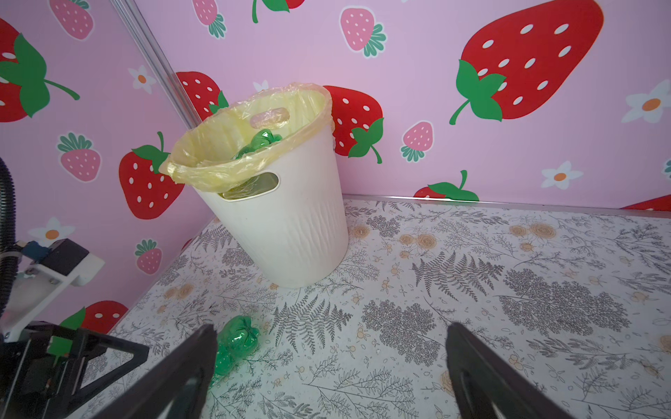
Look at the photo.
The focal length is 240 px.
Q1. Would a move to the left bring the gripper in line with the bin at pixel <291, 232>? (yes/no)
A1. yes

Q2. Would a move to the left bring the gripper in line with the green bottle at pixel <236, 344>? (yes/no)
A2. yes

Q3. Am I supposed to move up or down in my camera frame to point at the green bottle at pixel <236, 344>?
A3. down

Q4. I need the approach-axis distance from the fingertips to the bin at pixel <291, 232>.
A4. 26.6 cm

Q5. What's the approach-axis offset to the green bottle at pixel <236, 344> from the fingertips?
A5. 18.2 cm

